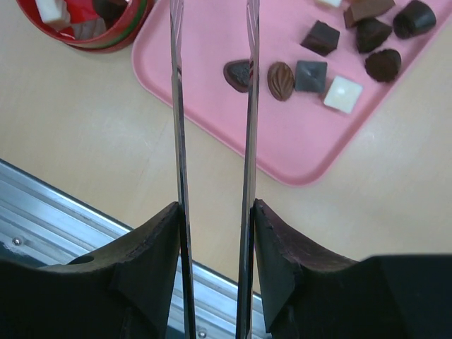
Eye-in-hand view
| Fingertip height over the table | 139mm |
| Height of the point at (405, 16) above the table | 20mm |
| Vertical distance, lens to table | 280mm |
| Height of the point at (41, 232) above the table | 0mm |
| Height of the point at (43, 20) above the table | 26mm |
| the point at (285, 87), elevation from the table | 16mm |
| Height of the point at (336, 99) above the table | 17mm |
